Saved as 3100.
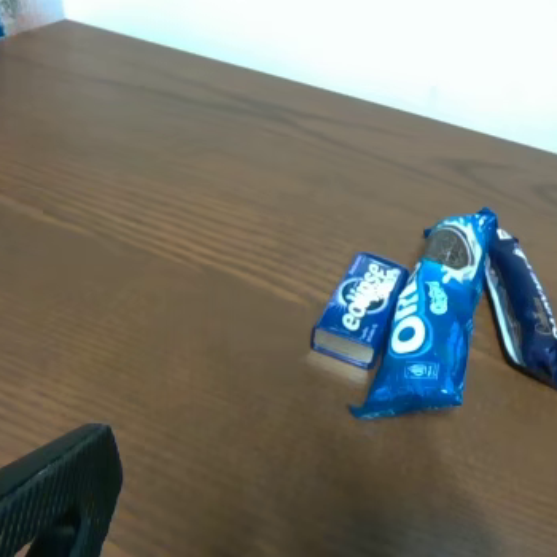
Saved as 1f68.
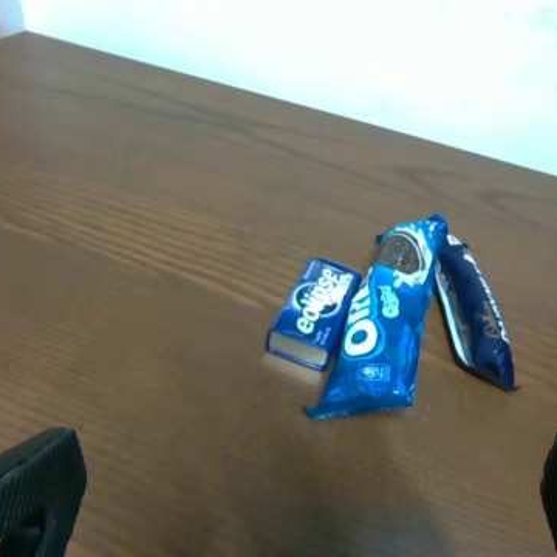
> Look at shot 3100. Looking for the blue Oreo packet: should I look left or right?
right
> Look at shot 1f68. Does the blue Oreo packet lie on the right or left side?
right
